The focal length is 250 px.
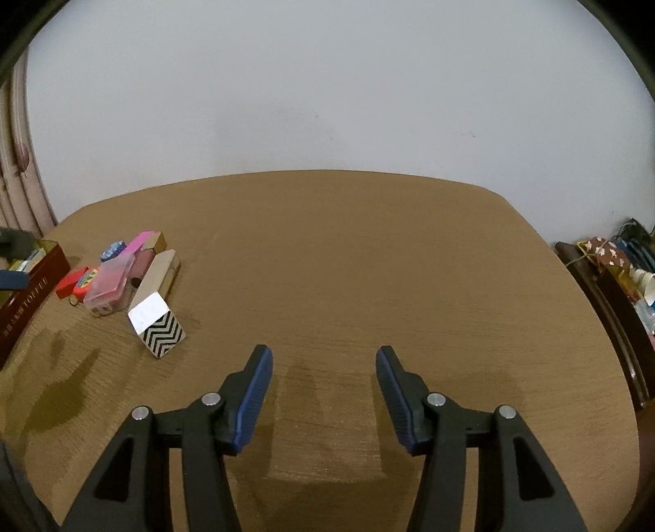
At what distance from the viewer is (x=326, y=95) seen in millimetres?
372

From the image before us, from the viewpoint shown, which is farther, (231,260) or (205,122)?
(205,122)

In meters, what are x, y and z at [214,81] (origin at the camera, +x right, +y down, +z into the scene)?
(-0.225, -0.416, 0.364)

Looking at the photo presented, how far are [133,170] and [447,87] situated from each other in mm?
800

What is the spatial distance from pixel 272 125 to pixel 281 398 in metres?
0.481

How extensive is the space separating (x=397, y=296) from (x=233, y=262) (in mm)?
158

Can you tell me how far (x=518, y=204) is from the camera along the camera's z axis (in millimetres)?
444

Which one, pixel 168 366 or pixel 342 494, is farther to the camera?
pixel 168 366

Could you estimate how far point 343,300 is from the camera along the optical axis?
0.650 ft

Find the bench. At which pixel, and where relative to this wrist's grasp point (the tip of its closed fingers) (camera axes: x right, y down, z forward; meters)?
(158,327), offset (-0.118, -0.004, 0.020)

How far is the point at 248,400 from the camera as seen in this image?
0.083 meters

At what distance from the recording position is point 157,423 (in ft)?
0.217

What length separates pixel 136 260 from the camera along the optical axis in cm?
21.8

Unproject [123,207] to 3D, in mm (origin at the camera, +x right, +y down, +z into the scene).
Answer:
(-444, -165, 414)

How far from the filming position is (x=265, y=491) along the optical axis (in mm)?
99

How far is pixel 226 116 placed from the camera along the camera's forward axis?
419mm

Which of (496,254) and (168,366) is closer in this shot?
(168,366)

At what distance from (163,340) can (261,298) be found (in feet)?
0.287
